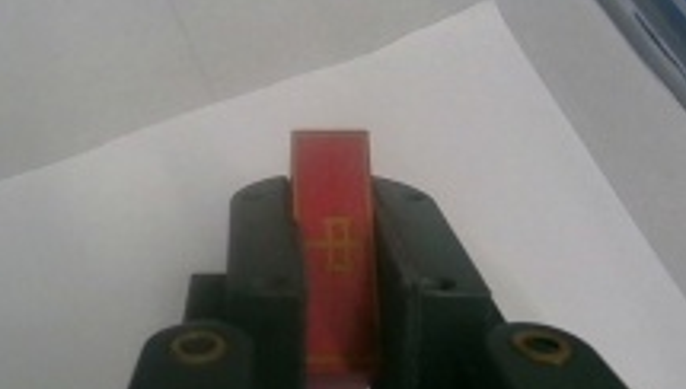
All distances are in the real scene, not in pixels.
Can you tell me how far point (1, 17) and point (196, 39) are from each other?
1.75 inches

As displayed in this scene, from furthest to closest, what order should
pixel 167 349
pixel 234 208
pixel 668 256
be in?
pixel 668 256, pixel 234 208, pixel 167 349

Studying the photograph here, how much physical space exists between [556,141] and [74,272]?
3.94 inches

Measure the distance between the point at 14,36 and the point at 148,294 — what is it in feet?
0.22

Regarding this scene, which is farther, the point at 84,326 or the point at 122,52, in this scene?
the point at 122,52

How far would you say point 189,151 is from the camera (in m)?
0.14

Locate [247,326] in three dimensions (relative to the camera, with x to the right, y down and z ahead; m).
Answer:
(-0.011, 0.015, 0.077)

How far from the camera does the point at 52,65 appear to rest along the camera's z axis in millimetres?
144

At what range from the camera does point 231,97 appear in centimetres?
14.6

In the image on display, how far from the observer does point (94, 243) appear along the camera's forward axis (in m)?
0.13

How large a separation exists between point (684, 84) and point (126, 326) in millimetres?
127

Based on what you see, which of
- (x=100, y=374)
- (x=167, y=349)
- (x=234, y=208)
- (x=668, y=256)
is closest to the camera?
(x=167, y=349)

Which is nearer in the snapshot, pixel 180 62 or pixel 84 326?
pixel 84 326

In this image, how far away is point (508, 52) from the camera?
15.7cm

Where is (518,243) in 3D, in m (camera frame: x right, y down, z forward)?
(0.033, 0.010, 0.138)

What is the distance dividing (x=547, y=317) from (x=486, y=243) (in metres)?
0.02

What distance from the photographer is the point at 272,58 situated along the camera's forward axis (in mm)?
151

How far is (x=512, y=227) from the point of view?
14.0cm

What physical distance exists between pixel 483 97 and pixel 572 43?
0.086 feet

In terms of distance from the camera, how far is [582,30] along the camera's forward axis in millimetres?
162

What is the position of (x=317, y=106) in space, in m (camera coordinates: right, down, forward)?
(-0.006, -0.018, 0.147)

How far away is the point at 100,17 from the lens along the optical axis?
0.495 ft

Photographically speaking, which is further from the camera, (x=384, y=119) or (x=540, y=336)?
(x=384, y=119)
